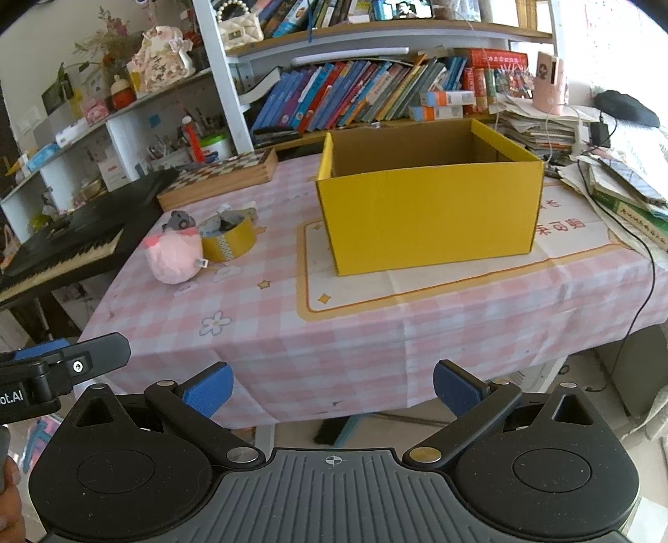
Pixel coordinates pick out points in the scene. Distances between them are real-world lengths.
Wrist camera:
distance from the spot at pixel (125,160) to the spot at pixel (380,228) is roughly 89.1 cm
The spot at pixel (380,228) is at a depth of 30.5 cm.
A straight line from the spot at pixel (538,330) to the spot at pixel (369,235) would be 23.6 cm long.
Of the two, the spot at pixel (538,330) and the spot at pixel (231,104), the farther is the spot at pixel (231,104).
The spot at pixel (148,216) and the spot at pixel (231,104) are 33.4 cm apart.
The depth of the spot at pixel (148,216) is 60.9 cm.
The photo places the spot at pixel (369,235) at a depth of 31.1 cm.
